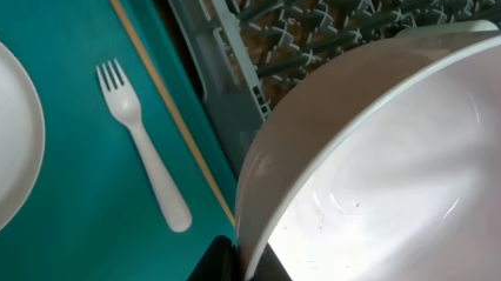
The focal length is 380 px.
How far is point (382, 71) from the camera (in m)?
0.08
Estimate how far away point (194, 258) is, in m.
0.35
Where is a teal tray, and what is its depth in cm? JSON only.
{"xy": [87, 263], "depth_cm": 31.2}
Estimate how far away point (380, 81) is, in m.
0.07
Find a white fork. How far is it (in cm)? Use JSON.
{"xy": [120, 98], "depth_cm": 32.0}
